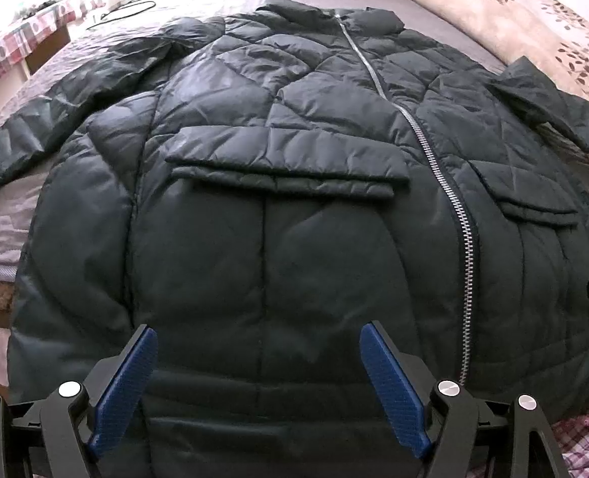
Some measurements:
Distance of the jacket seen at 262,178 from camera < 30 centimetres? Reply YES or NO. YES
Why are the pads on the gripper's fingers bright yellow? They're blue, not yellow.
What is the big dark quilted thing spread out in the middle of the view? It is a padded jacket laid out flat.
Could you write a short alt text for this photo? A dark quilted garment with a silver zipper lies spread out in front of a gripper with two blue-padded fingers.
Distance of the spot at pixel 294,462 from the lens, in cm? Approx. 11.8 centimetres
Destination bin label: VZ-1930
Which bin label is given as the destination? The destination bin label is VZ-1930.
